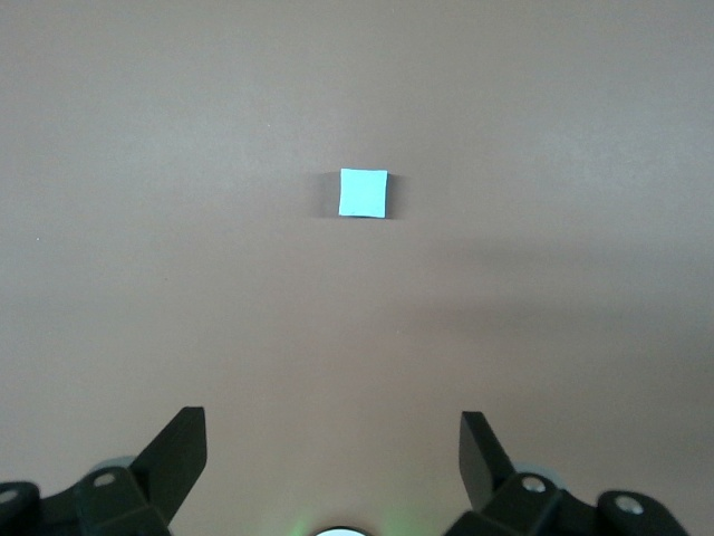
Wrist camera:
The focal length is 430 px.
The spot at (x=531, y=54) is how far from the camera in millimeters?
Answer:
573
Looking at this photo, what's the depth of the spot at (x=244, y=518) in millimeters?
Answer:
693
Estimate how far the spot at (x=531, y=54) lies from the spot at (x=486, y=95) in the physical scene. Give it in millimeters.
Answer:
78
